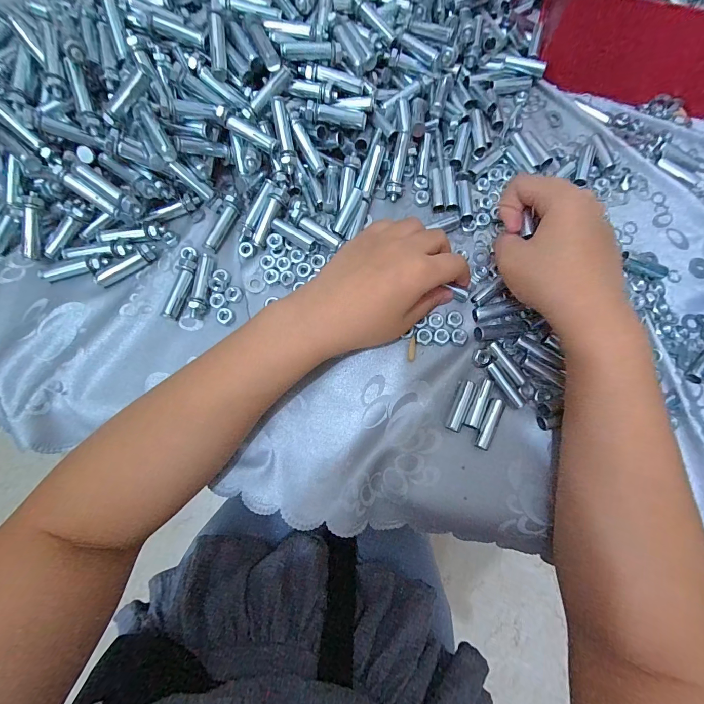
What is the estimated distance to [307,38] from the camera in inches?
11.02

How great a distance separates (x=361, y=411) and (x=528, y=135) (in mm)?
302

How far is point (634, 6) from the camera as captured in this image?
0.301m

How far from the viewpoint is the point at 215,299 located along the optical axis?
0.918 ft

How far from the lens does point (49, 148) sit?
0.259 meters

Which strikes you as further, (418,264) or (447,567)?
(447,567)

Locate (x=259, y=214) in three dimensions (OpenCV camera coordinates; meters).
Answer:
(-0.078, -0.116, 0.287)

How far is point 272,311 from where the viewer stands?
0.700ft

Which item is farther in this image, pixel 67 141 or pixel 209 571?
pixel 209 571

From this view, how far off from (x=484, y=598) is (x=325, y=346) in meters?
1.026

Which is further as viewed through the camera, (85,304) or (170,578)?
(170,578)

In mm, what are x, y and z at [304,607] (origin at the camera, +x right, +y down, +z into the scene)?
(-48, 262, 349)

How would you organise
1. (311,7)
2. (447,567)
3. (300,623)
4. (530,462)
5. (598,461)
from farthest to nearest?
1. (447,567)
2. (300,623)
3. (311,7)
4. (530,462)
5. (598,461)

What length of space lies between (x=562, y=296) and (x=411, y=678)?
369 millimetres

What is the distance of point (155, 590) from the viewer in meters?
0.394

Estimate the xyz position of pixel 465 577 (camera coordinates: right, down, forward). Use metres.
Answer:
(0.304, 0.604, 0.917)

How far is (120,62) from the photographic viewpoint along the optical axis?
26.6 centimetres

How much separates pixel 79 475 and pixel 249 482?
105 mm

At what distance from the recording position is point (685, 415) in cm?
25.7

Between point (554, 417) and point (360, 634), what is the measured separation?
0.928 ft

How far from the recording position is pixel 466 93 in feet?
1.081

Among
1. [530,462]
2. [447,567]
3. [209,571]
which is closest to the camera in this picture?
[530,462]

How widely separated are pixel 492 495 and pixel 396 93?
1.167 ft
